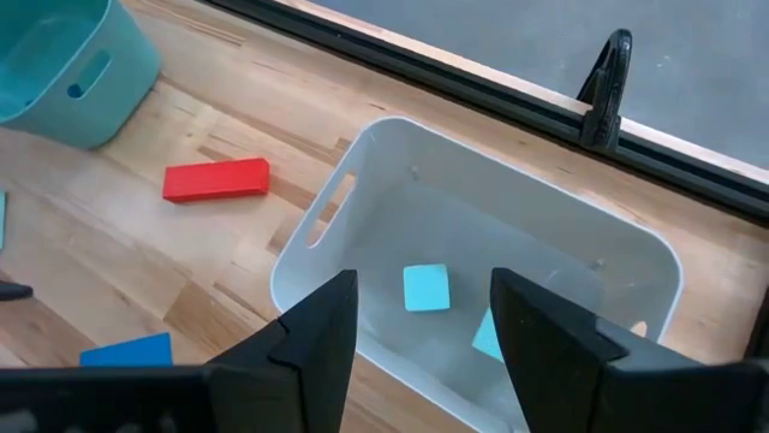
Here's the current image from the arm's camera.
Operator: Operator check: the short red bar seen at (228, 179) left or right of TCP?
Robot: left
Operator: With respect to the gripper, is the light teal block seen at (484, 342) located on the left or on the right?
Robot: right
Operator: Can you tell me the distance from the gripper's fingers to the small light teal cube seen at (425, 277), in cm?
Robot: 15.5cm
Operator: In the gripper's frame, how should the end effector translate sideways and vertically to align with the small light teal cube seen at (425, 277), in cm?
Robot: right: 1.2cm, down: 7.4cm
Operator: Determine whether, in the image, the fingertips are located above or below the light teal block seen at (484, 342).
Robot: above
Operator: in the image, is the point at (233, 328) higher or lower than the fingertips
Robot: lower
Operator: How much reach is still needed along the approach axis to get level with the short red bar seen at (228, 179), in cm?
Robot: 22.2cm
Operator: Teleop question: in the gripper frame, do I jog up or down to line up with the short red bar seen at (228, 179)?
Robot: down
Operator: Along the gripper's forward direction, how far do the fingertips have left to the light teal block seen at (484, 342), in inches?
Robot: 5.2in
